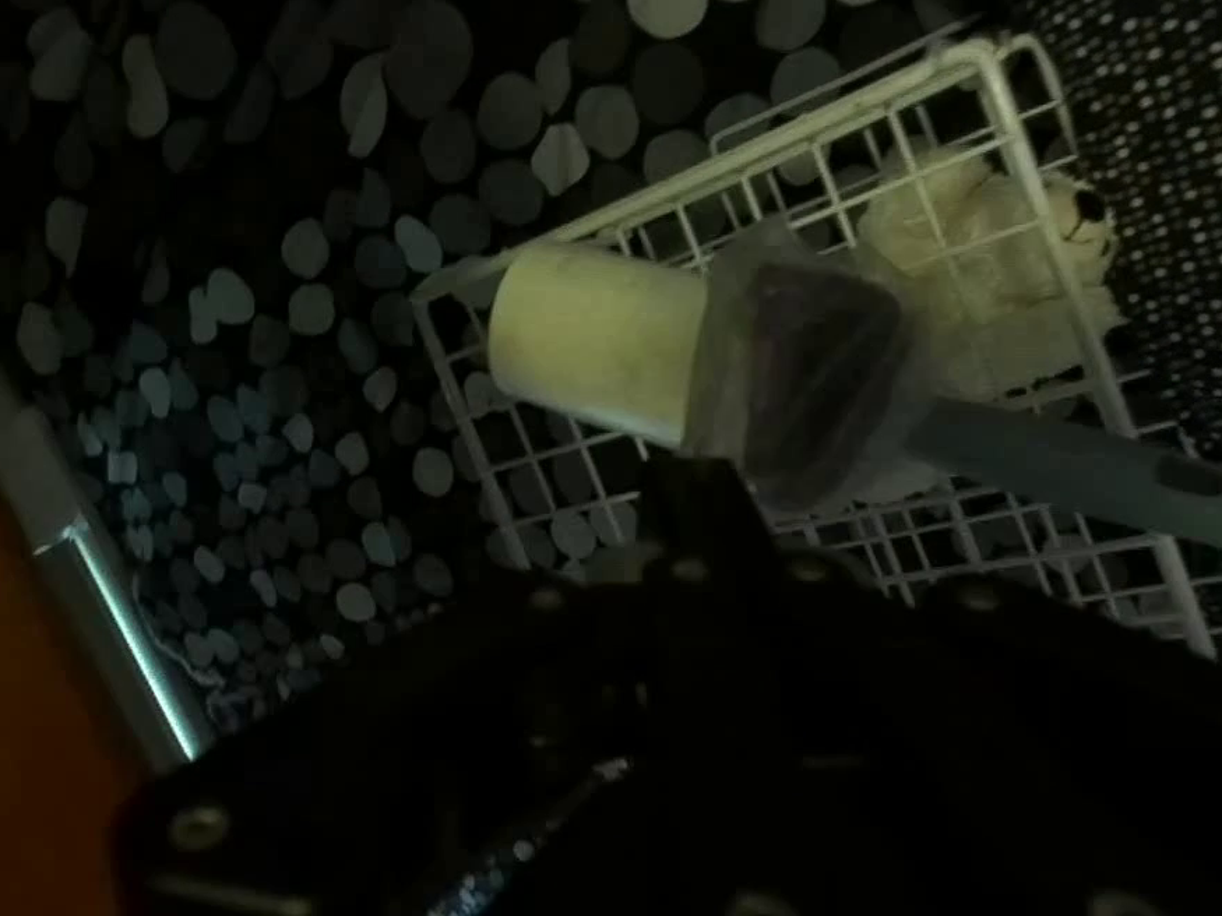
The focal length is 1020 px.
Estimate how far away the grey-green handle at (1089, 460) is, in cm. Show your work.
Actual size ~ 2.5 cm
Opposite edges: (1076, 510), (1098, 430)
Size in the image = sqrt((1098 - 1076)**2 + (510 - 430)**2) = 83 px
Distance from the camera = focal length * actual size / size in the image = 1020 * 2.5 / 83 = 30.7 cm
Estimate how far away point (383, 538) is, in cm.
98.7
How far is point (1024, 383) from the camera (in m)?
0.469
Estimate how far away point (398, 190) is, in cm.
83.2
